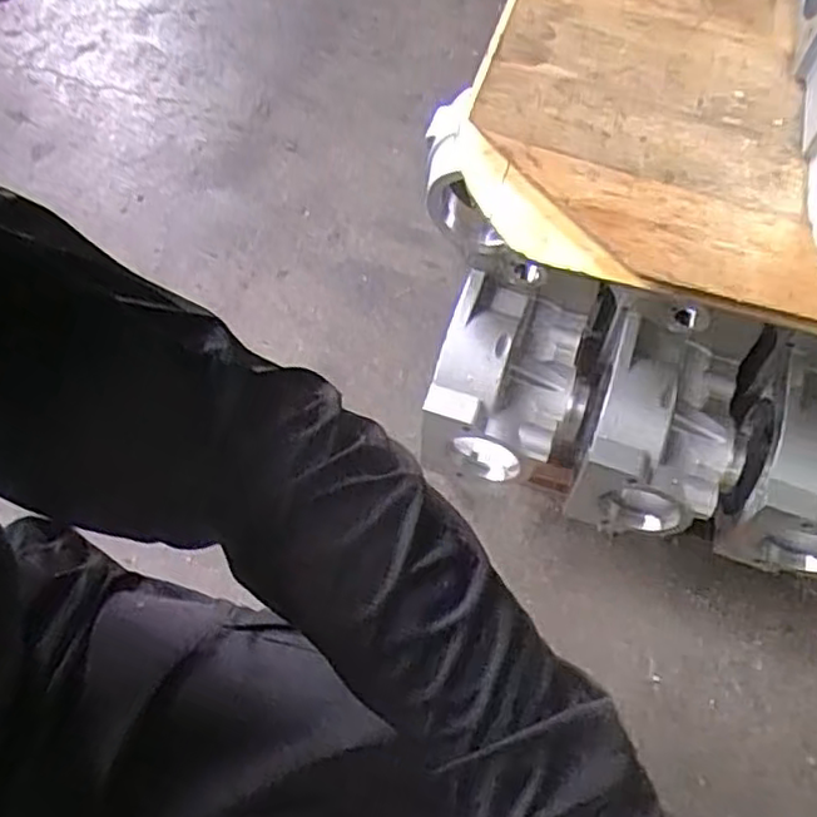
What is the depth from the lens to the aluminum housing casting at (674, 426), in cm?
78.7
